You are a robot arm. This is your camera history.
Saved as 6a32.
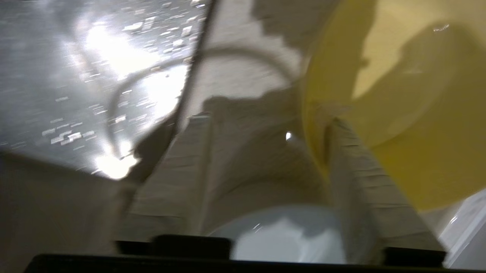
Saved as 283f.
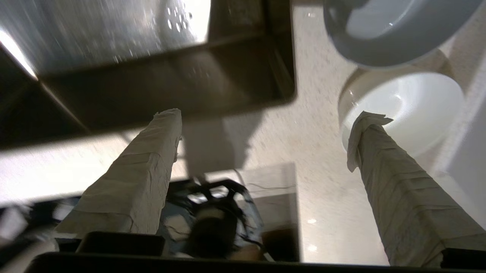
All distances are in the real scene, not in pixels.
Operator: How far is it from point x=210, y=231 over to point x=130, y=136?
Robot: 20.5 centimetres
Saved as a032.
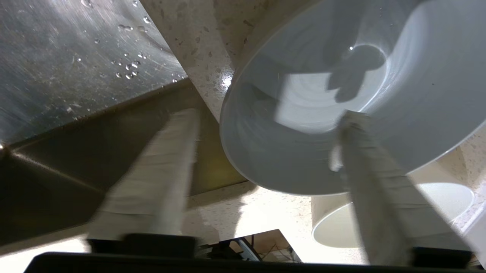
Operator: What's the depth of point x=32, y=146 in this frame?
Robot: 48.5 centimetres
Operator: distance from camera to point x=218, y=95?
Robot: 15.9 centimetres
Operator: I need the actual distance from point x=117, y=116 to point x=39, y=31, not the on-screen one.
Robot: 16.1 centimetres
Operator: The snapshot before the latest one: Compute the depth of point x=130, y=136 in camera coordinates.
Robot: 32.0 centimetres
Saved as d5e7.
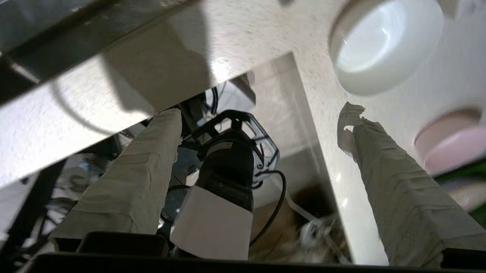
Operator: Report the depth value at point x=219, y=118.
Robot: 41.5 centimetres
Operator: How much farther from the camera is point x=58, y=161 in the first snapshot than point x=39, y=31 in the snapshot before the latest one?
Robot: 5.1 centimetres
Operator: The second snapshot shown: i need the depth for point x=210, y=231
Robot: 40.9 centimetres
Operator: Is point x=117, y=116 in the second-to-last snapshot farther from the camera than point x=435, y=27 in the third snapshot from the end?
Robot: yes
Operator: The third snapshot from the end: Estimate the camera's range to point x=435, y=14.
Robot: 21.7 centimetres
